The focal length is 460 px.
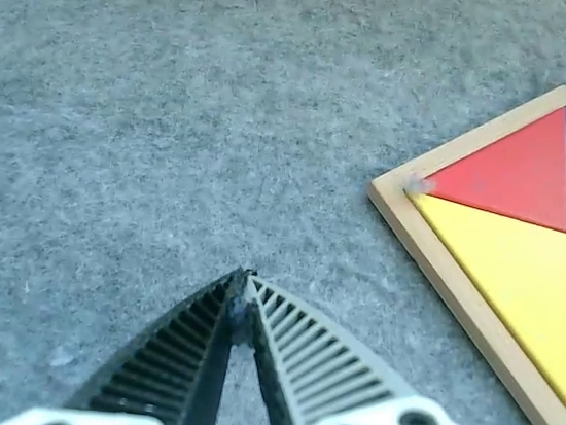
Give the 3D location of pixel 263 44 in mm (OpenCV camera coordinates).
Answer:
(-9, -81, 223)

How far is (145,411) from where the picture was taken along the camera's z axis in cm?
8.0

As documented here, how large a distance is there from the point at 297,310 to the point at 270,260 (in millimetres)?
68

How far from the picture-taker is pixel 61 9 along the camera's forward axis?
0.215m

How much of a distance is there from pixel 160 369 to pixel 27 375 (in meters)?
0.086

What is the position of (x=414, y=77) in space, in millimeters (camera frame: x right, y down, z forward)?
(63, -65, 226)

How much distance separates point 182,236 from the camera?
0.177m

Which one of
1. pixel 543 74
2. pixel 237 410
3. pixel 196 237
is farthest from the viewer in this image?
pixel 543 74

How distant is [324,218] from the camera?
0.188 metres

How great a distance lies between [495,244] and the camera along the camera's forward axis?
180 mm

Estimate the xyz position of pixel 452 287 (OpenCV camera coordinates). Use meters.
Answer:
(0.063, 0.028, 0.174)

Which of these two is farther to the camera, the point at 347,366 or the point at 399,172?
the point at 399,172

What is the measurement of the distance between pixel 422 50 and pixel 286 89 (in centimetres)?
7.5

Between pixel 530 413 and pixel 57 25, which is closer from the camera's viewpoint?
pixel 530 413

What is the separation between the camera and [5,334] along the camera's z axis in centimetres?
15.3

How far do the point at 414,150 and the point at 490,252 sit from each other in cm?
5.6

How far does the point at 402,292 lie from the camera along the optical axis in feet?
0.587

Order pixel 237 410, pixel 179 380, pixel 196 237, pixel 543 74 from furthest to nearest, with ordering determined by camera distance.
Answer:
1. pixel 543 74
2. pixel 196 237
3. pixel 237 410
4. pixel 179 380

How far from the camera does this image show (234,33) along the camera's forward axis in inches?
8.81

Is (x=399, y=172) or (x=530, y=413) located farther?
(x=399, y=172)

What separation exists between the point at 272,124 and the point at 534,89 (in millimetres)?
133

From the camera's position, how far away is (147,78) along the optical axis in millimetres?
206

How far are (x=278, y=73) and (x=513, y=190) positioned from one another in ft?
0.372
